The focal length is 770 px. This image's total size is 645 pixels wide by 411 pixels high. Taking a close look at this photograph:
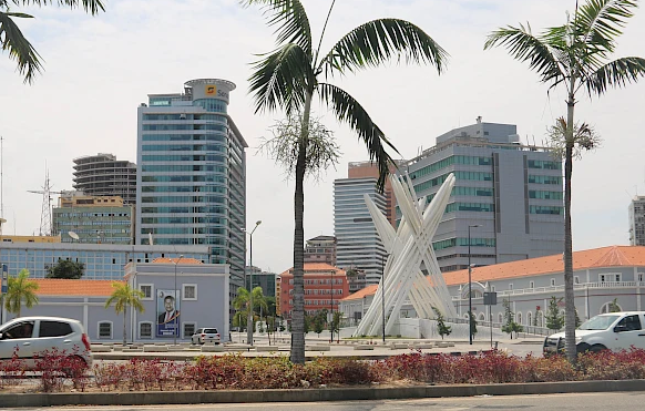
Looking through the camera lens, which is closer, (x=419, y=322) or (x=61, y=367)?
(x=61, y=367)

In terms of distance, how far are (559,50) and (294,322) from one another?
9406 mm

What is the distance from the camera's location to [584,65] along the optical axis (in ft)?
61.9

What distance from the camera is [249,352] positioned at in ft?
137

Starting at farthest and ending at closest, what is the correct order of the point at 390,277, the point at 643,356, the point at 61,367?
the point at 390,277 → the point at 643,356 → the point at 61,367

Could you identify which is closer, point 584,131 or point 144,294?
point 584,131

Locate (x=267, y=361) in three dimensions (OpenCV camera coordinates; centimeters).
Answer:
(-111, 316, 1549)

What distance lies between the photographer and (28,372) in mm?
19587

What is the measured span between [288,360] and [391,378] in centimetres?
218

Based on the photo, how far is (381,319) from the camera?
76926 mm

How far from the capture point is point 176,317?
59517 millimetres

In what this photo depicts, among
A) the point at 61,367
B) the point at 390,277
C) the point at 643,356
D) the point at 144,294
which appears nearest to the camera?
the point at 61,367

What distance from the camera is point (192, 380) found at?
14.7 meters

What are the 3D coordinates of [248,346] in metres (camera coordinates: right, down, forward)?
(-4.89, 9.34, 50.81)

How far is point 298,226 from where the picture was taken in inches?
630

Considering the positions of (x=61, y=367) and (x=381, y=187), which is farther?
(x=381, y=187)

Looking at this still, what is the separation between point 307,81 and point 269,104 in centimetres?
95

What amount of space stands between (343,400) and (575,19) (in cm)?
1072

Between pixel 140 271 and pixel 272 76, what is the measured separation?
45764 millimetres

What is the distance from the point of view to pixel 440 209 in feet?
244

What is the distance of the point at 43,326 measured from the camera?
1952 cm

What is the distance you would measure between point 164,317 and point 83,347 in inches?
1582

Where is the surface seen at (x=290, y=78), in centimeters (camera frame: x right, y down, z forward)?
(-63, -252, 1530)
